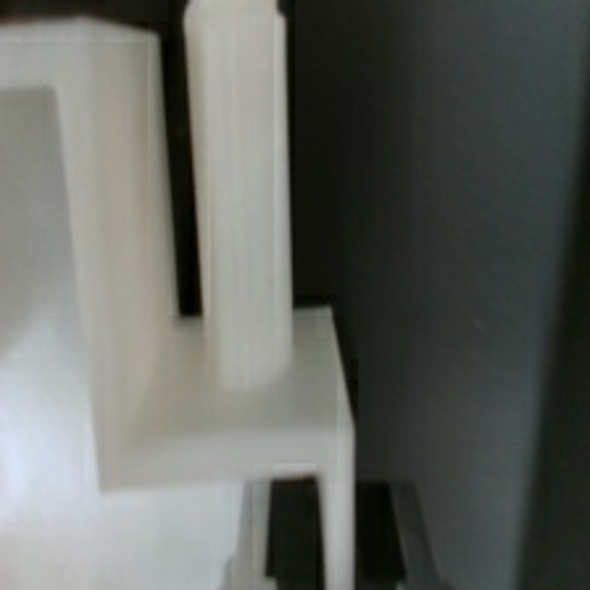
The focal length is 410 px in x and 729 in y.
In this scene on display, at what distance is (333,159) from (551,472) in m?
0.065

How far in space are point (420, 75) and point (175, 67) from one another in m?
0.045

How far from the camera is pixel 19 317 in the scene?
81 mm

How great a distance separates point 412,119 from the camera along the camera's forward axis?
0.081 metres

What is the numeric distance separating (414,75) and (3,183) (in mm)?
77

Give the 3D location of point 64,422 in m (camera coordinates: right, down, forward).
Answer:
(-0.047, 0.015, 0.084)

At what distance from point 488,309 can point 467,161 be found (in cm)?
1.9

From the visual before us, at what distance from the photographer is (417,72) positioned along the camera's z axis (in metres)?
0.079

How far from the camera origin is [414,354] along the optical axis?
0.089 m

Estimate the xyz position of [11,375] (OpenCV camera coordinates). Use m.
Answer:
(-0.057, 0.009, 0.083)

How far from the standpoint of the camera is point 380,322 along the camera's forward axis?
88 millimetres

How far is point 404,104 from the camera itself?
0.263 ft

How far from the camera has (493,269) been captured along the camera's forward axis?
0.284 feet

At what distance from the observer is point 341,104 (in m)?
0.080

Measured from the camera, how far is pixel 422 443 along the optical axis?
0.304 ft

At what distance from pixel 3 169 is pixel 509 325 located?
10.1 cm

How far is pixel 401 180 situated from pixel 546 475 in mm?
53

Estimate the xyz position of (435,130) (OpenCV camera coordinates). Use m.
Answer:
(0.027, -0.018, 0.081)
